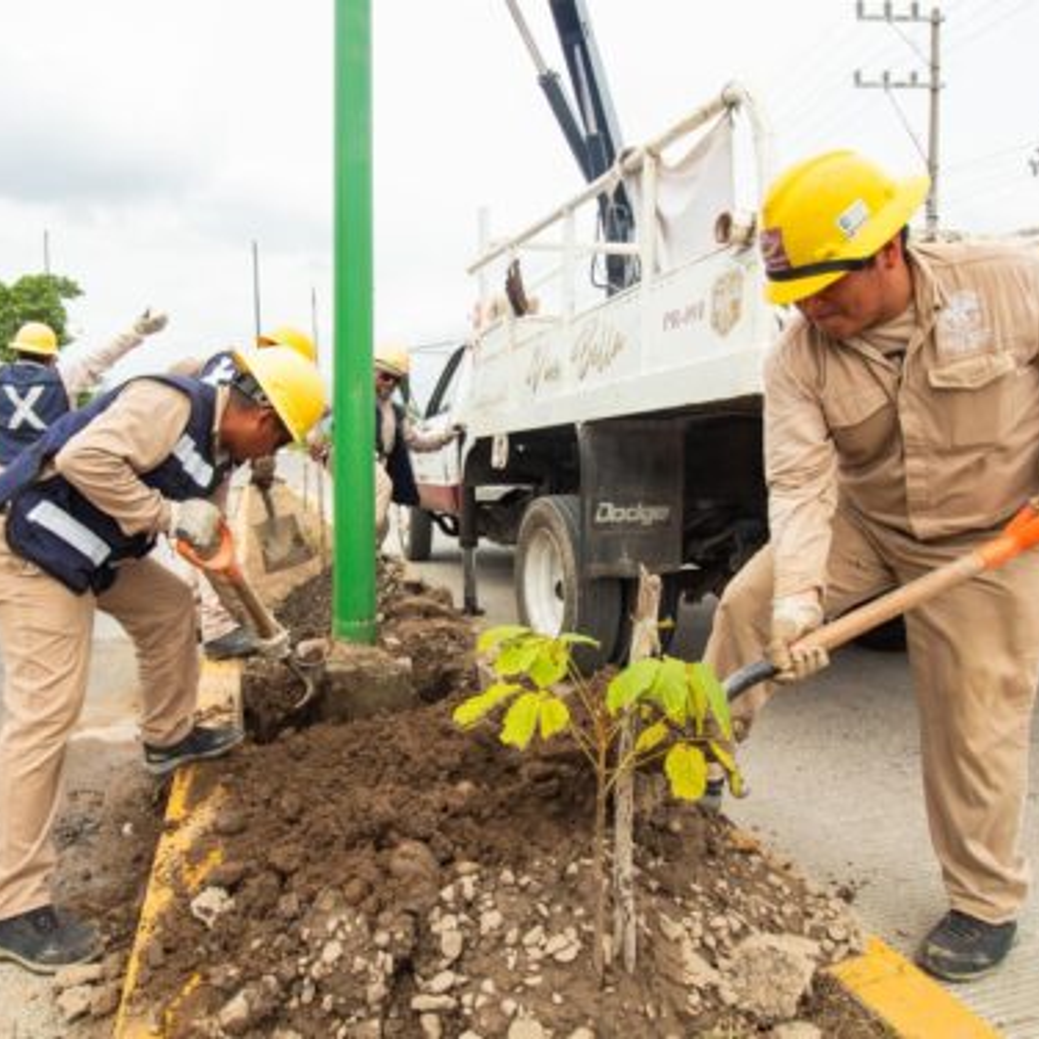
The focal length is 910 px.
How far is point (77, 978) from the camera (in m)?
2.23
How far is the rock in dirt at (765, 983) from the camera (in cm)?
190.7
